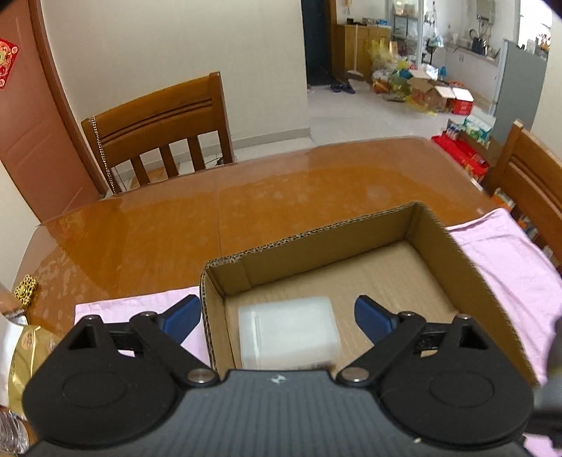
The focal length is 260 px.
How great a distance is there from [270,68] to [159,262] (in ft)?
5.657

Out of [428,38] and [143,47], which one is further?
[428,38]

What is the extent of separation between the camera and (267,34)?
1.355 meters

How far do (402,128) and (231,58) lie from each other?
1.622 metres

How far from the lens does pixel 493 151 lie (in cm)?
112.0

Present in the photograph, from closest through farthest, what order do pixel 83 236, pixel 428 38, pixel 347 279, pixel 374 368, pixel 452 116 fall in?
pixel 374 368, pixel 347 279, pixel 83 236, pixel 452 116, pixel 428 38

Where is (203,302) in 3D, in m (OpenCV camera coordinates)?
(-0.063, 0.055, 0.207)

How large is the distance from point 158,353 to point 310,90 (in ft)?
11.044

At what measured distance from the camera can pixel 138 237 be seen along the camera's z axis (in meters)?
0.366

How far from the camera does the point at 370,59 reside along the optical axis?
2800 mm

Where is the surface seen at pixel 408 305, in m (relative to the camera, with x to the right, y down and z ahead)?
(0.139, 0.073, 0.248)

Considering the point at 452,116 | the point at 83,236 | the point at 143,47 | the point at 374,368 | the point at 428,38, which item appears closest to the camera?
the point at 374,368

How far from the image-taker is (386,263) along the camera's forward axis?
28.8cm

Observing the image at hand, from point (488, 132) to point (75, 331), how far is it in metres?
1.935

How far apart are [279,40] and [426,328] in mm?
1897

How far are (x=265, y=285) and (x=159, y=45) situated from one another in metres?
1.759

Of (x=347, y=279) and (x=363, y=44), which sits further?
(x=363, y=44)

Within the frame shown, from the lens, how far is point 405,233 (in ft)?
0.981

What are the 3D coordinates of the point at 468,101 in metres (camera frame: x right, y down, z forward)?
(2.299, -1.636, 2.214)

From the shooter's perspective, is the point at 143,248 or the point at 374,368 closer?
the point at 374,368

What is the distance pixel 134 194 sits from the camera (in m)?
0.443

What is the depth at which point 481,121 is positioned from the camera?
122.8 cm

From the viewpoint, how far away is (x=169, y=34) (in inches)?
46.67
